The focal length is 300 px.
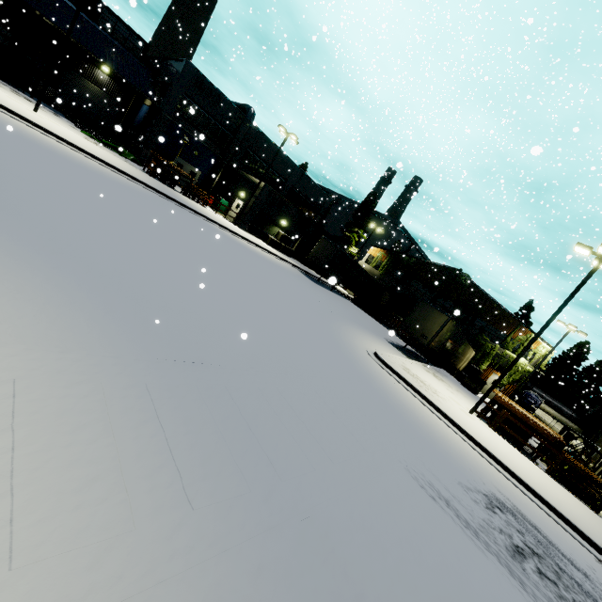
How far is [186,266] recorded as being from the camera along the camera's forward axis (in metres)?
10.1

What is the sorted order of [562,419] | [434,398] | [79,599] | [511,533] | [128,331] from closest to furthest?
[79,599] < [128,331] < [511,533] < [434,398] < [562,419]

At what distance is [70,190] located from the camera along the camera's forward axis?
32.2 feet

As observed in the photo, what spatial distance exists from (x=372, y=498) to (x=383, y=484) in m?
0.62

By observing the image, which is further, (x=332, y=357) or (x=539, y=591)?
(x=332, y=357)

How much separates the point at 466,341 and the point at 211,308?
2641cm

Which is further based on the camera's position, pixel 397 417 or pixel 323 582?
pixel 397 417

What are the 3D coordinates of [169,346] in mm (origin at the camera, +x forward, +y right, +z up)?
(5402, -2355, -819)

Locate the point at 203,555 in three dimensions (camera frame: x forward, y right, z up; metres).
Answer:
(2.79, -0.90, -2.36)

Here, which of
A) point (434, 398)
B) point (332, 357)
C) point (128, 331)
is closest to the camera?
point (128, 331)

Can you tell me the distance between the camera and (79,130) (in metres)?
24.0

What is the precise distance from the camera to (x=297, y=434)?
5.37 m

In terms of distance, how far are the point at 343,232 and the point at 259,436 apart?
4345 cm

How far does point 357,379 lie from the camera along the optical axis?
10.4 meters

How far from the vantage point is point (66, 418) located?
10.3ft

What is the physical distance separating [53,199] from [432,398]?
50.7 ft

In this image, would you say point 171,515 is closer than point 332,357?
Yes

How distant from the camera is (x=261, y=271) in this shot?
17734mm

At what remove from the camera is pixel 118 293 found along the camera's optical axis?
5.98m

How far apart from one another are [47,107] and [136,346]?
3136 cm

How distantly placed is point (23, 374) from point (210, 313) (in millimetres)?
4562

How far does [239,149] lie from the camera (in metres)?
33.7

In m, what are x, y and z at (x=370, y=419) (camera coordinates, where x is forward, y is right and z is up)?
(7.90, 1.82, -3.12)
